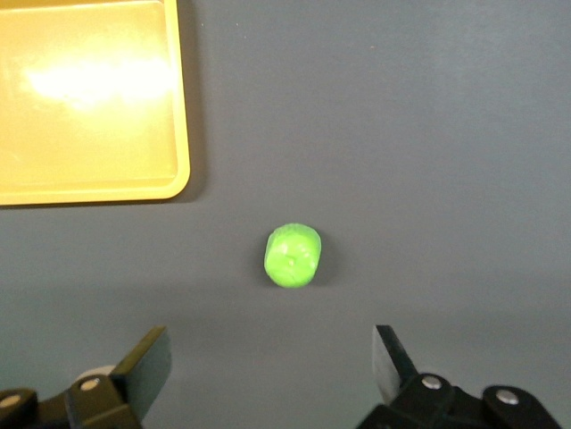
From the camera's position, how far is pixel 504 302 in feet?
1.477

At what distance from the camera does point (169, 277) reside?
1.535 feet

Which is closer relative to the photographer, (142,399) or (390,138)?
(142,399)

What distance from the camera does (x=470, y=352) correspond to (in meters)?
0.463

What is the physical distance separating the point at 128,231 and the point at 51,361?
0.232 m

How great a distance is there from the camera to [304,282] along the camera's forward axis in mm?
392

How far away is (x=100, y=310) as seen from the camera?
480 mm

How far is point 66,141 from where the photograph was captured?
1.461 feet

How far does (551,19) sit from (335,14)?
250 millimetres

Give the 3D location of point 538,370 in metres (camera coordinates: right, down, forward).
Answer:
(0.338, 0.208, 0.462)

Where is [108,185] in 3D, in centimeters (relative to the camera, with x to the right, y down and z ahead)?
(-23.4, -4.0, 44.9)

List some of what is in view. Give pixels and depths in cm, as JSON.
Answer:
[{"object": "apple", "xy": [293, 256], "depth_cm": 38.3}, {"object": "tray", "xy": [182, 170], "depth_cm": 41.8}]

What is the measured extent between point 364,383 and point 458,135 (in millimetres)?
352

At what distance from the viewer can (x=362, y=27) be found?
409 millimetres

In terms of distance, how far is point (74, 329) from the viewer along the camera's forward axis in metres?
0.487

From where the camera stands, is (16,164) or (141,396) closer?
(141,396)

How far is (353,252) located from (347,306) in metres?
0.074

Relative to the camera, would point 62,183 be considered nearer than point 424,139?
No
